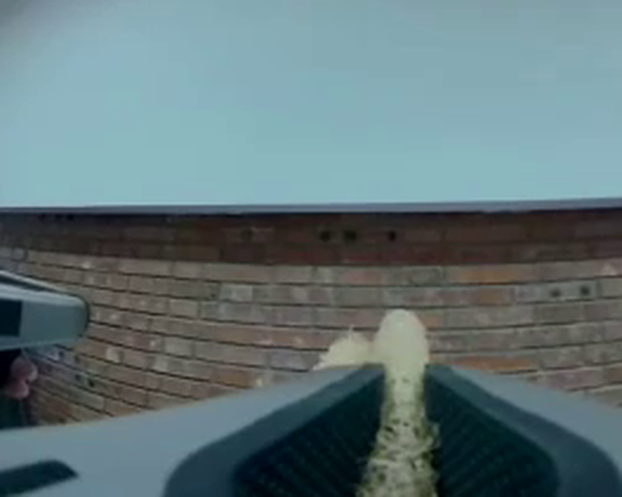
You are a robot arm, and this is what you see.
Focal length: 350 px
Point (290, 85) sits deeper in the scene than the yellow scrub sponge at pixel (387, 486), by 90.4 centimeters.
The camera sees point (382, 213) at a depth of 99.2 centimeters.
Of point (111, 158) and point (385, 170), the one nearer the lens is point (385, 170).
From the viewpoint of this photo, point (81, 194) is 117.9 centimeters away.
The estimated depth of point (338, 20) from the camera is 101.0 centimeters.
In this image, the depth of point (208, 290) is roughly 111.5 centimeters.
